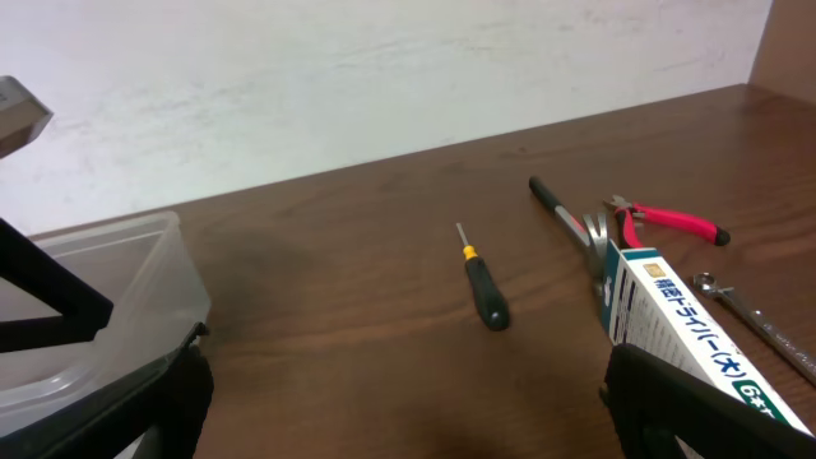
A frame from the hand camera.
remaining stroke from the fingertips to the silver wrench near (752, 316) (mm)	154
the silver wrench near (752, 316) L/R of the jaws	right
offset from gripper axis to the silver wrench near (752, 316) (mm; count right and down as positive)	231, 96
